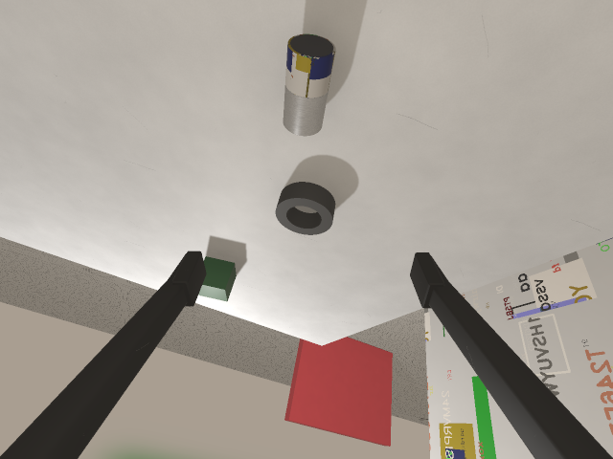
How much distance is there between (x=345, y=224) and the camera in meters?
0.310

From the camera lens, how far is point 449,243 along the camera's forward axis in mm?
305

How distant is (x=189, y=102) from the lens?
0.229 m

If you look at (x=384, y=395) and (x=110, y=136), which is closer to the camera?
(x=110, y=136)

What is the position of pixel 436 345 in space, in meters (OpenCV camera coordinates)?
(0.307, 0.275, 0.751)

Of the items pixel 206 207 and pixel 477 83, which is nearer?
pixel 477 83

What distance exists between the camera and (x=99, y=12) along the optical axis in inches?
7.44

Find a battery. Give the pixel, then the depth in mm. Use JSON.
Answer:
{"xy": [306, 82], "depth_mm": 173}

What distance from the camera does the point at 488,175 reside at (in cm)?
23.3

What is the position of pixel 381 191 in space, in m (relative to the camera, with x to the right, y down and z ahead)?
(0.063, -0.032, 0.266)

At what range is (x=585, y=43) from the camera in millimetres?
158

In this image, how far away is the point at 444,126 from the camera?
0.208 meters

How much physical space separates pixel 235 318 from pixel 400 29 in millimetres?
2644

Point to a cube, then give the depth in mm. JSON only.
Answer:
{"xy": [217, 278], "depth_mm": 402}

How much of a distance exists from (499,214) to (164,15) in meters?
0.278

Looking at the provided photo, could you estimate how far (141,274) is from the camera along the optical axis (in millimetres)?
512

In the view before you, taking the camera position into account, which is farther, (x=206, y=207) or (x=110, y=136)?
(x=206, y=207)

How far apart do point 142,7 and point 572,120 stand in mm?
261

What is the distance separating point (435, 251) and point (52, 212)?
0.457 metres
